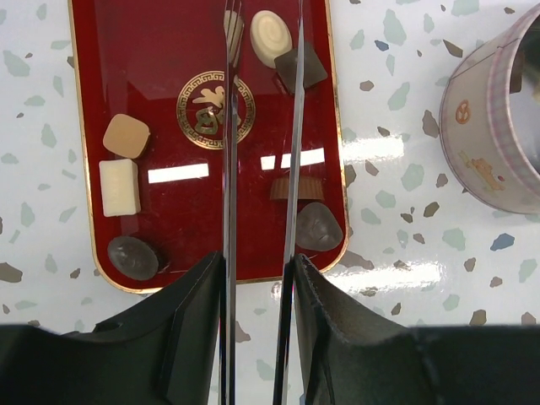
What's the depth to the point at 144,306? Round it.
approx. 9 cm
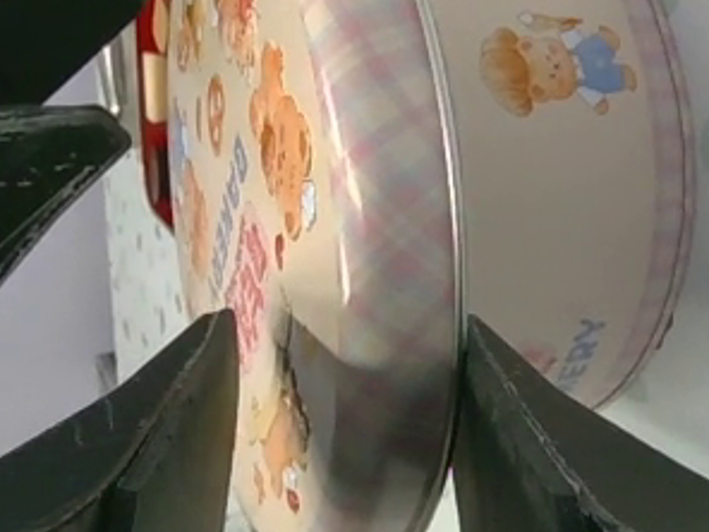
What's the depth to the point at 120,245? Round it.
approx. 76 cm
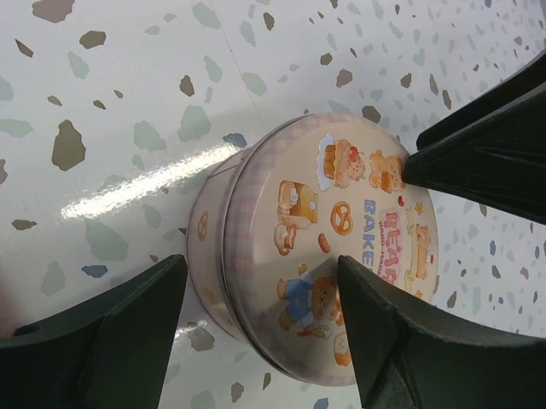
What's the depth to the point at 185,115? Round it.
approx. 20 cm
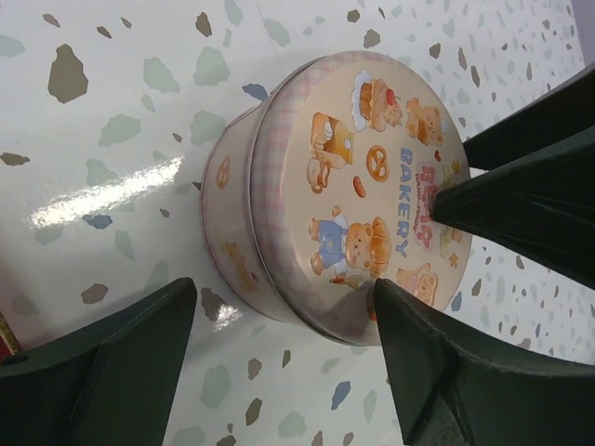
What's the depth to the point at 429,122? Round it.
approx. 18 cm
